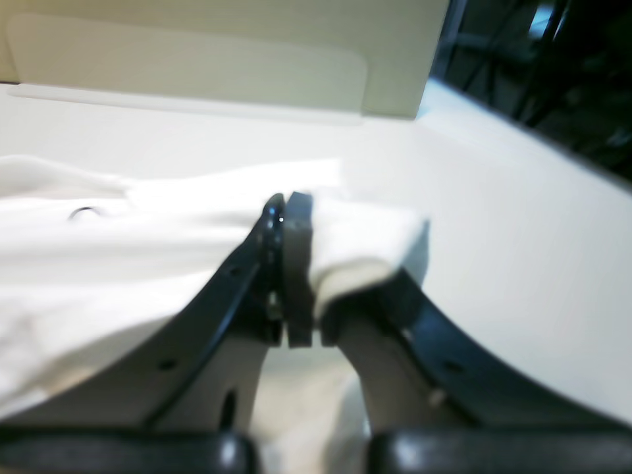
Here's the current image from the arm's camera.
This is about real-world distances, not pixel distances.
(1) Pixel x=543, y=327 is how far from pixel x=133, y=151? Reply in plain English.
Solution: About 46.4 cm, straight-line.
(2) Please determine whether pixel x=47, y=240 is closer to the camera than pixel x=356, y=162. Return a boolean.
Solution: true
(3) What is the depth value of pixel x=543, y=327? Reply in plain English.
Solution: I'd estimate 28.2 cm.
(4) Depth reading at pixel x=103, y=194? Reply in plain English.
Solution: Around 32.4 cm.
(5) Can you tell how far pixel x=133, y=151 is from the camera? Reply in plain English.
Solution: I'd say 44.0 cm.
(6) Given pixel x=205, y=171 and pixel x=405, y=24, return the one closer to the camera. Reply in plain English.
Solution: That's pixel x=205, y=171.
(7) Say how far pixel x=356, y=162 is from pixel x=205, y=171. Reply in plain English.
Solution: About 20.1 cm.
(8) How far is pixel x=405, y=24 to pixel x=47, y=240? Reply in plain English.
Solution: roughly 54.3 cm
